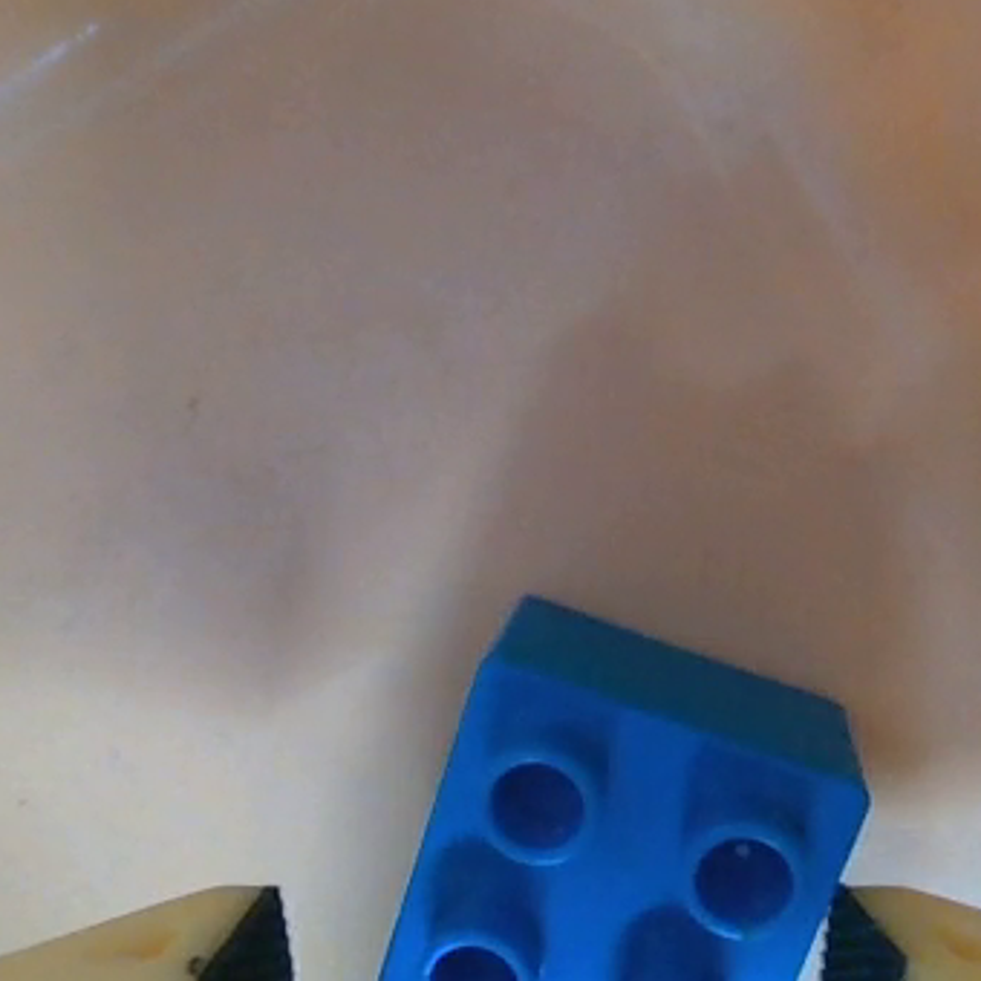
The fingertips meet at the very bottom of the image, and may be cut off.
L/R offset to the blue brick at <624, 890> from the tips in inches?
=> right: 0.2
